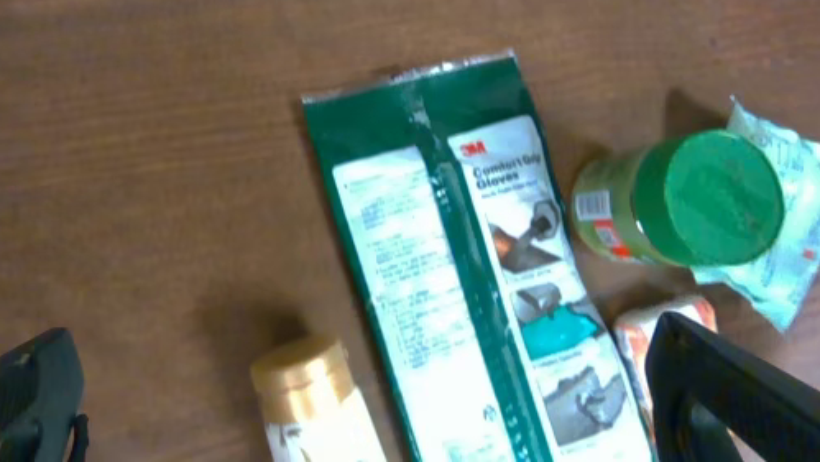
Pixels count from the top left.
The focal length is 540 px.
- If the camera image is displayed rotated a half-turn, which side, left or right, would the round green lid be on relative to the jar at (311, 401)?
- left
- If the round green lid were pushed sideways toward the image's middle, would it go right or left?
- left
